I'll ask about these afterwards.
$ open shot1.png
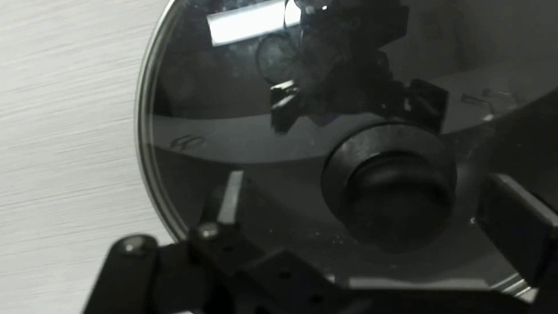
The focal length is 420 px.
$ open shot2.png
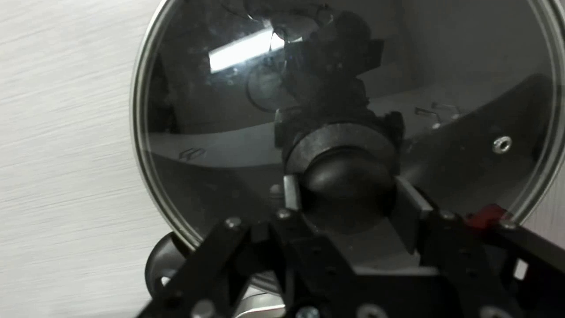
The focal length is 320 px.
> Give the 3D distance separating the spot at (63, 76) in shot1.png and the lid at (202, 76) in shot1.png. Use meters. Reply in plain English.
My estimate is 0.184m.
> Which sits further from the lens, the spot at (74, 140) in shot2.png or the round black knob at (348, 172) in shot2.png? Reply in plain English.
My answer is the spot at (74, 140) in shot2.png.
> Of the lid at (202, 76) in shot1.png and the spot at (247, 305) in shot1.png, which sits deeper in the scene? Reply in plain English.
That would be the lid at (202, 76) in shot1.png.
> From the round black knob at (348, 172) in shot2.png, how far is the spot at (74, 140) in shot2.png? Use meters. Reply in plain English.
The distance is about 0.303m.
